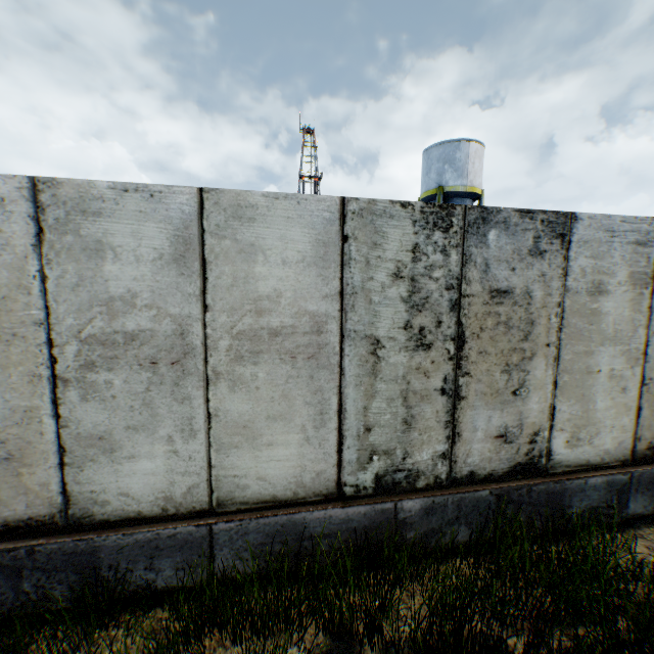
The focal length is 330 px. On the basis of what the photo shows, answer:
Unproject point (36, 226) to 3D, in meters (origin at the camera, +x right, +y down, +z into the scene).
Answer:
(-2.25, -0.78, 2.53)

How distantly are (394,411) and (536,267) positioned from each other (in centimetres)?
213

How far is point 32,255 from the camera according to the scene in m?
2.55

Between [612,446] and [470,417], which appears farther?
[612,446]

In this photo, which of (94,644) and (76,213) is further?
(94,644)

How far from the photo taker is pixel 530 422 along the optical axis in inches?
144

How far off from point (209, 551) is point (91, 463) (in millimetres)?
1341

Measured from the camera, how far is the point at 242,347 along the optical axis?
295 centimetres

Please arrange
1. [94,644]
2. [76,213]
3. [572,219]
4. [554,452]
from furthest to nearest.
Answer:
1. [554,452]
2. [572,219]
3. [94,644]
4. [76,213]

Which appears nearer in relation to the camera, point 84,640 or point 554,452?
point 84,640

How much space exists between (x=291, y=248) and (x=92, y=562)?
3.28m

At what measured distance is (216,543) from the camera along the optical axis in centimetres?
307

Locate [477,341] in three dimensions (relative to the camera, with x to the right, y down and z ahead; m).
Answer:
(1.57, 0.15, 3.41)

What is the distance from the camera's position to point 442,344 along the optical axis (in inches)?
131

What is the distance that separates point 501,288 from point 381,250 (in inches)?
53.6

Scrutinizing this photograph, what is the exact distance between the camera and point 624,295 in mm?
3705

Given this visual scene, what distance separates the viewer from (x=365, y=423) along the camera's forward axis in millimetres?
3268

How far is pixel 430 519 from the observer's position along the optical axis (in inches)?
138

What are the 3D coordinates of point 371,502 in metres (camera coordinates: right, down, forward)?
(0.45, 1.79, 3.35)

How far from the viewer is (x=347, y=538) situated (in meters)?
3.34

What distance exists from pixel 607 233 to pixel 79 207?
510 cm

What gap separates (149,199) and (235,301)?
1.06m

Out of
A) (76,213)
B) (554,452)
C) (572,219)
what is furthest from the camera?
(554,452)
